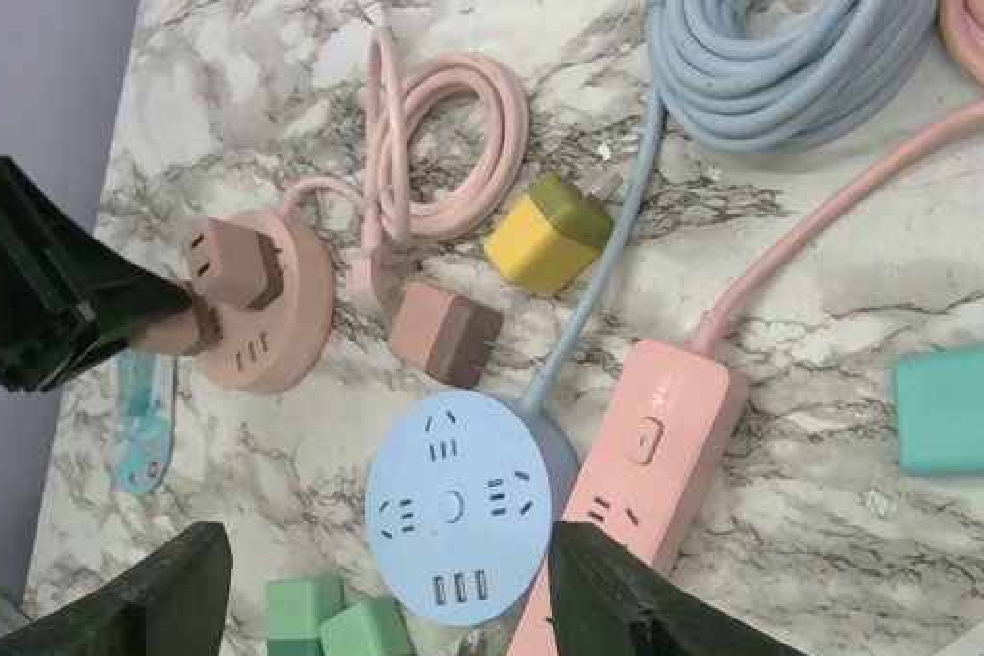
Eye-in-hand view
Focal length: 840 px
Suppose a robot must pull the teal plug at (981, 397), not push it, so it ends up further off-centre in the image. Which side of the teal plug should the gripper hold, right or left? Answer in JSON.
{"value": "right"}
Measuring each object's horizontal distance from the right edge of the image, which is farther, the teal plug or the pink power strip? Answer in JSON.
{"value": "the pink power strip"}
Under the rule 'ignore the round blue socket unless it is the farther of it and the teal plug from the lens', is the round blue socket ignored? Answer in JSON.
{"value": "no"}
If this photo were mirrored horizontally, which would appear on the left, the round blue socket or the pink power strip? Answer in JSON.
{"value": "the pink power strip"}
Towing the round blue socket and the teal plug away from the lens together, is the teal plug the trailing one? Answer in JSON.
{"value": "yes"}
